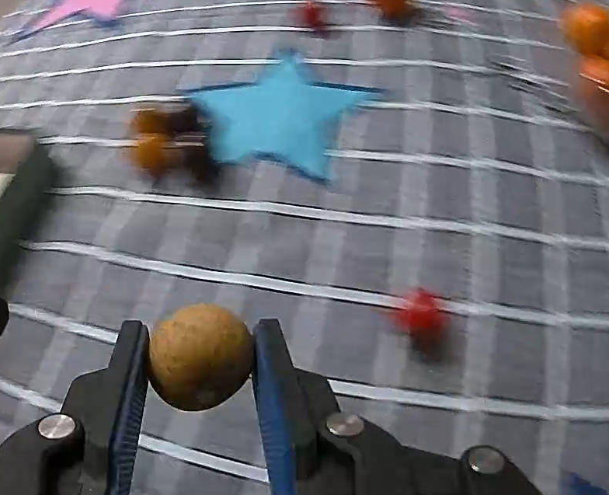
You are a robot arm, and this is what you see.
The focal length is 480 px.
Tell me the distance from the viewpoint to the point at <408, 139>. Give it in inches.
10.4 in
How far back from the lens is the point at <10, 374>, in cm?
20.5 cm
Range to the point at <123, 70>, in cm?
33.7 cm
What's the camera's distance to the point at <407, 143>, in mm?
262 mm
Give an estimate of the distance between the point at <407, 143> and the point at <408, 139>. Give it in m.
0.003 m
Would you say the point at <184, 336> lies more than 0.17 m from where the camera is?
No
